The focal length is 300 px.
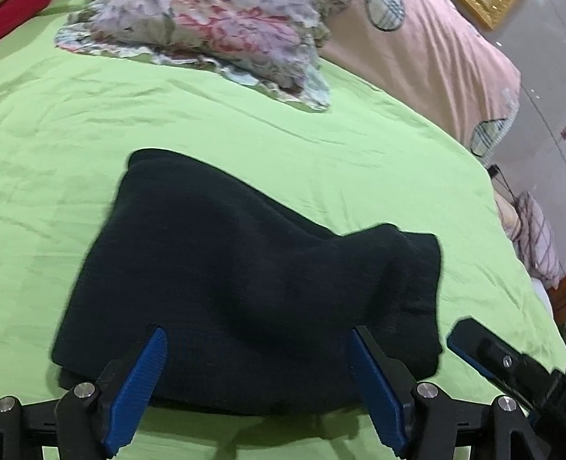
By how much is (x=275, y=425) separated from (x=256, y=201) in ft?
0.483

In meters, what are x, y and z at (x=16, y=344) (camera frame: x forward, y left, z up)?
(0.115, 0.156, -0.065)

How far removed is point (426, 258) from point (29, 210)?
28.7cm

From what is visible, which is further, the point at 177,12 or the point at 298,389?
the point at 177,12

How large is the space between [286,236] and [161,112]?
228 mm

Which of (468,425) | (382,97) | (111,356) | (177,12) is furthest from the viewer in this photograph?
(382,97)

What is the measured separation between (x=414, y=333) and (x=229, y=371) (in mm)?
113

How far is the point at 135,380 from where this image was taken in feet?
0.243

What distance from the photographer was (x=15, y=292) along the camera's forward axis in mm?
131

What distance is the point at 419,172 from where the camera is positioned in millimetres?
517

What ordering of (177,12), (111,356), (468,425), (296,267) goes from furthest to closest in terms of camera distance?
(177,12)
(296,267)
(111,356)
(468,425)

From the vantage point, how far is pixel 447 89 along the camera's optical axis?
630 millimetres

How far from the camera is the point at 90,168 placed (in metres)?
0.215

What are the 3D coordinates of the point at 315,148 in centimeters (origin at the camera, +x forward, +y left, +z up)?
(40.8, -4.7, 11.4)

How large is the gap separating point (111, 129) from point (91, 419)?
275mm

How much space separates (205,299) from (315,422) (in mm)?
124

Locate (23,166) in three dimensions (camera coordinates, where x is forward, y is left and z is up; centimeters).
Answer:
(17.9, 21.6, 6.0)

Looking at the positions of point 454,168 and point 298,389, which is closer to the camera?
point 298,389

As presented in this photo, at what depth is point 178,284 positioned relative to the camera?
140 millimetres

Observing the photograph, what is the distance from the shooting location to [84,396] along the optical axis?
59mm

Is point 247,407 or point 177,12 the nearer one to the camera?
point 247,407

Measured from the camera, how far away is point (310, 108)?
0.456 meters

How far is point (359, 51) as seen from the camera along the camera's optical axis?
0.536 metres
